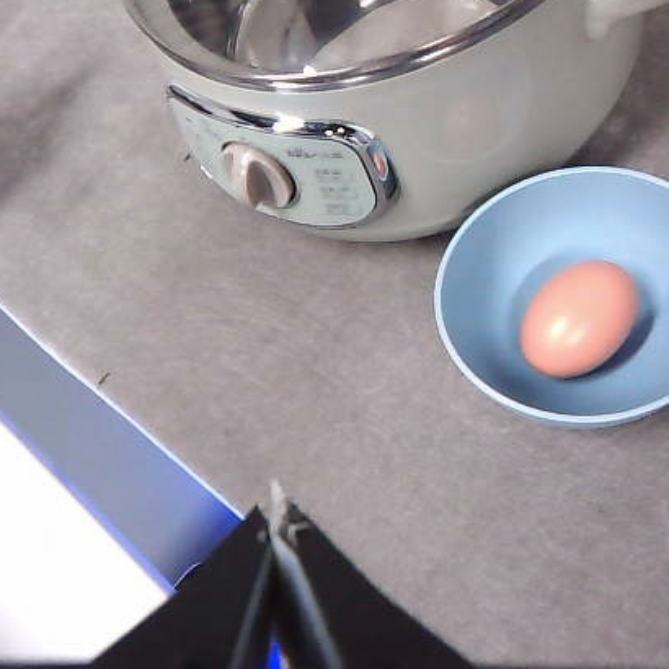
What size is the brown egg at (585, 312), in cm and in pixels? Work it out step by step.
True size ≈ 5.7 cm
Opposite edges: (532, 366), (626, 272)
Size in the image = √((626 − 532)² + (366 − 272)²) = 133 px
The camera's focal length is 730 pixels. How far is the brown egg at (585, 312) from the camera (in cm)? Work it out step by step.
Distance = focal length × true size ÷ size in the image = 730 × 5.7 ÷ 133 = 31.3 cm
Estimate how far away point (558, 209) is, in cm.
34.7
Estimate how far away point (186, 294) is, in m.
0.445
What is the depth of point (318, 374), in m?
0.399
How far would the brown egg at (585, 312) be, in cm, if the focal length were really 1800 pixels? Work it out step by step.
Distance = focal length × true size ÷ size in the image = 1800 × 5.7 ÷ 133 = 77.1 cm
